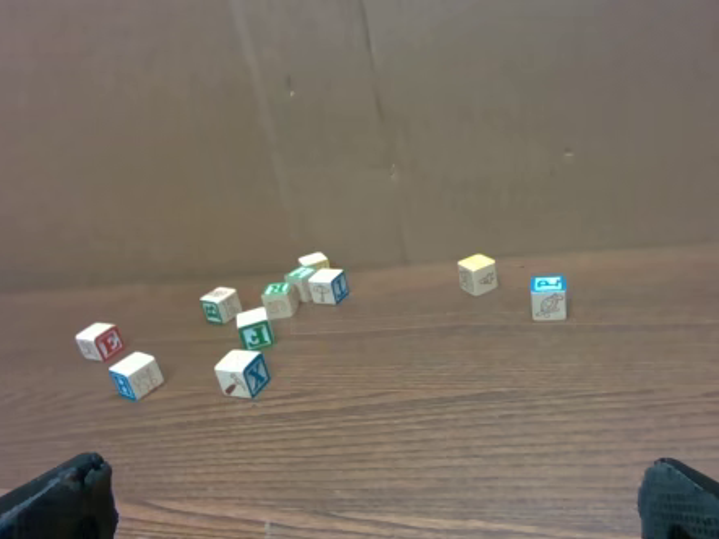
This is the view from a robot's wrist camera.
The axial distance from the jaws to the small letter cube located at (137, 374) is 33 cm.
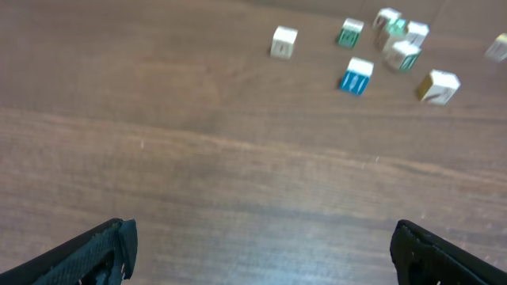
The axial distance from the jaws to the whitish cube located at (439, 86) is 26 cm.
